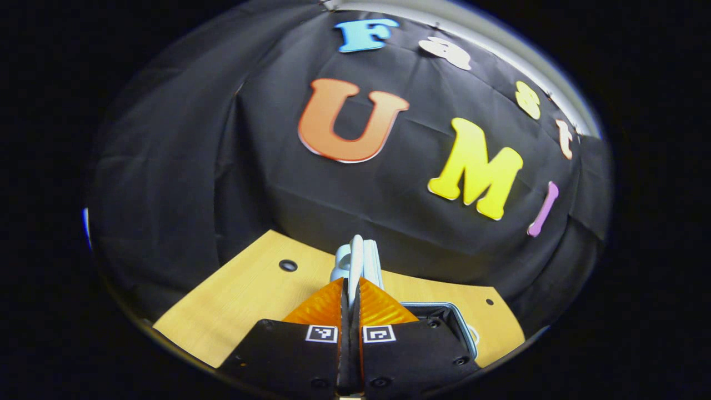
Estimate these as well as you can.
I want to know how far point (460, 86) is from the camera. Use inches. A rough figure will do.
I'd say 15 in.
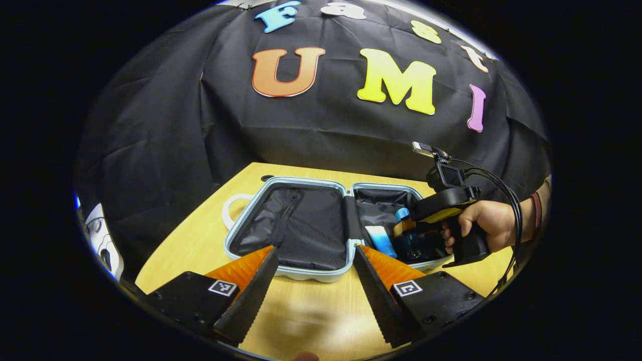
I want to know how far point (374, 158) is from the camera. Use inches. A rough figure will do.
I'd say 25 in.
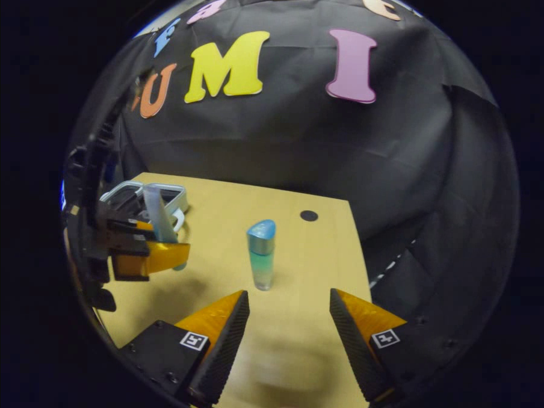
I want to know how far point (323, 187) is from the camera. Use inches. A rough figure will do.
I'd say 26 in.
